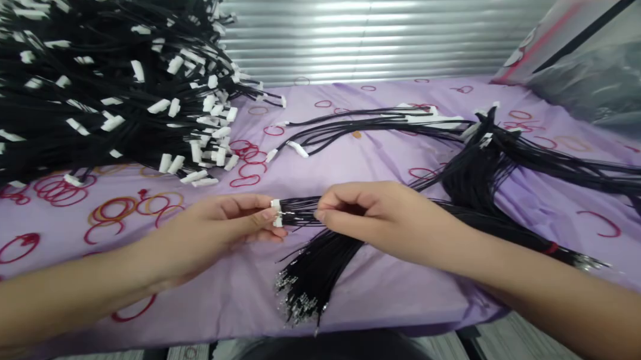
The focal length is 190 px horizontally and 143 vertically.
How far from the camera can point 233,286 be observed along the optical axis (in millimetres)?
150

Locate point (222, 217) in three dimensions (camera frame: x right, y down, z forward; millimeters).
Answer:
(-78, 40, 139)

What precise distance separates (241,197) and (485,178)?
1.000ft

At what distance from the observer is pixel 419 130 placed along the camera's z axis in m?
0.361

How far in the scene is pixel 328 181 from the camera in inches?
10.15

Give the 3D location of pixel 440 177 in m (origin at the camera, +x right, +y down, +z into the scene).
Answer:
(0.153, -0.003, 0.267)

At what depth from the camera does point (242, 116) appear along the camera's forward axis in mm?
375

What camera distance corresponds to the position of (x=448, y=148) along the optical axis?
1.070ft

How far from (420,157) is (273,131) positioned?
246mm

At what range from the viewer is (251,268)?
16.4 cm

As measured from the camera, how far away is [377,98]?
0.450 meters

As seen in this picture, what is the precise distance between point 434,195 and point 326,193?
0.173 meters

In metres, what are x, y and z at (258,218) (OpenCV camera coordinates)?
(-0.052, 0.043, 0.150)

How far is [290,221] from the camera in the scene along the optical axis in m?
0.168

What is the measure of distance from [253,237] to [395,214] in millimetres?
131

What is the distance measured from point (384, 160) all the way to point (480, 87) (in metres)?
0.437

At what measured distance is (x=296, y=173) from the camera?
0.265 meters

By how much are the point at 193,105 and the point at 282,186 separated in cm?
19.9
